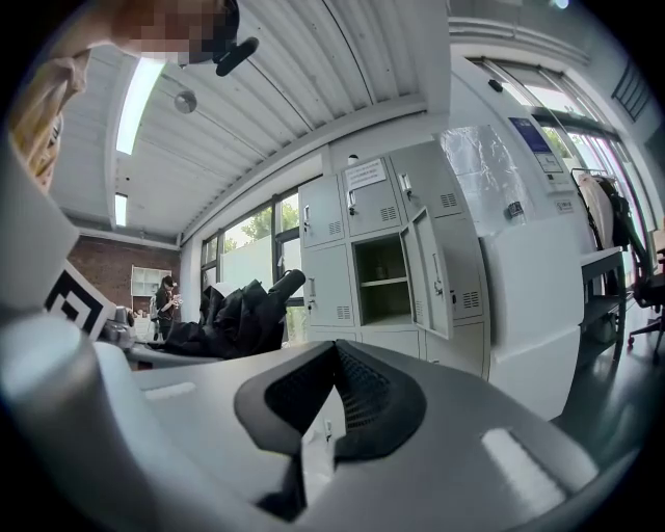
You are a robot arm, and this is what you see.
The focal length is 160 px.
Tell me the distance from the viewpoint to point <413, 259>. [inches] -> From the viewpoint of this photo, point <413, 259> is 23.6 inches away.
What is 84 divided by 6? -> 14
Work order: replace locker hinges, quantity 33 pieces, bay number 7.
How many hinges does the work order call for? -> The work order calls for 33 pieces.
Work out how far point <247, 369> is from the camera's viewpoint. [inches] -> The distance from the camera to point <247, 369> is 2.5 inches.
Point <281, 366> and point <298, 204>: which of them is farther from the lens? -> Checking point <281, 366> against point <298, 204>, the farther from the camera turns out to be point <298, 204>.
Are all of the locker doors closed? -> No, one of the locker doors is standing open.
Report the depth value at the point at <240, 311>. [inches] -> The point at <240, 311> appears at a camera distance of 6.3 inches.
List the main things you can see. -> Grey lockers, black gripper jaws, windows, ceiling lights, people, dark bundled fabric
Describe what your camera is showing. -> A gripper with black jaws points toward a bank of grey lockers with one door open, in a bright room with large windows and people in view.
